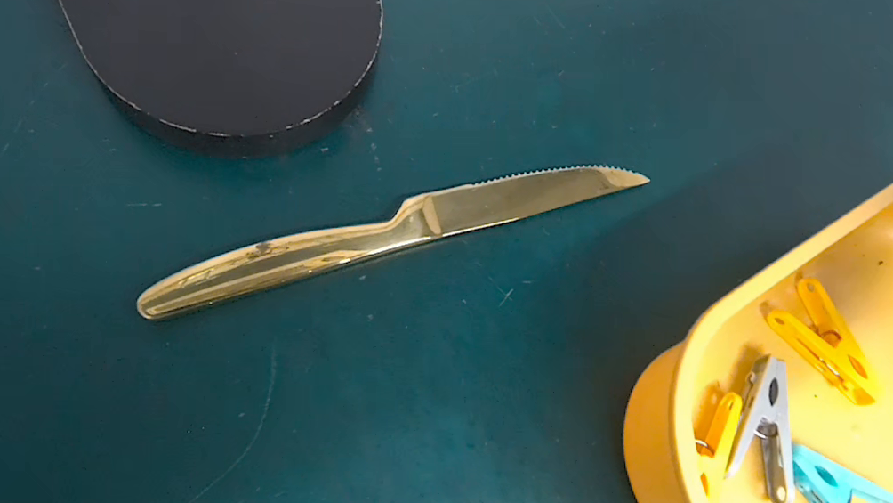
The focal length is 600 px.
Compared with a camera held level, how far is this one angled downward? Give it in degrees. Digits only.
68
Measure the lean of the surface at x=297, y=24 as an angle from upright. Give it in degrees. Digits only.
88
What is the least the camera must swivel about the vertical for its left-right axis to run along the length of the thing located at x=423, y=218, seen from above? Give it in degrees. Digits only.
19
